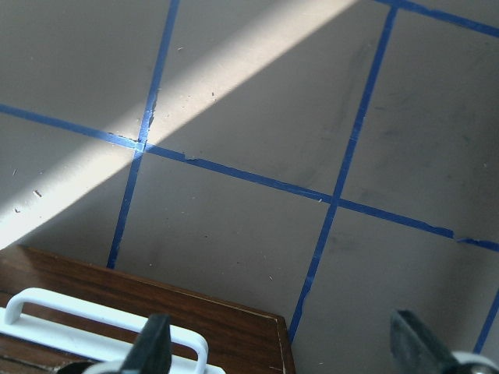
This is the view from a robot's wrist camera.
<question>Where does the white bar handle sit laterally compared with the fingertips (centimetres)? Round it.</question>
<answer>left by 14</answer>
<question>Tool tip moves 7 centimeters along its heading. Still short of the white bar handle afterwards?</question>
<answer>yep</answer>
